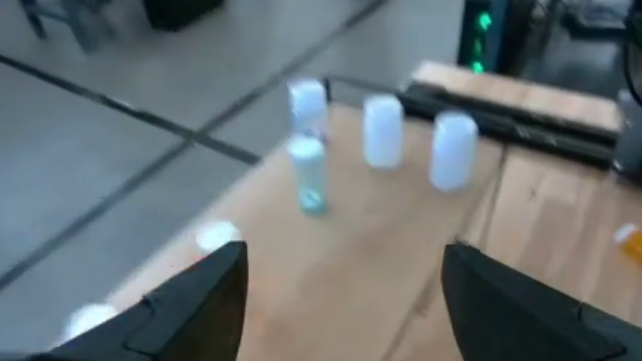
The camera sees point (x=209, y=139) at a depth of 221 centimetres.
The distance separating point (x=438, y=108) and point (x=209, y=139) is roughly 164 centimetres.
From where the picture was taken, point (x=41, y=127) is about 237 centimetres away.
